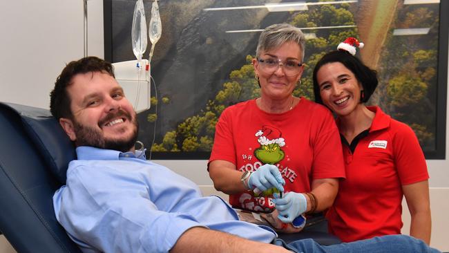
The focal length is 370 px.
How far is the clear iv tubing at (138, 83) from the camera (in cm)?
208.6
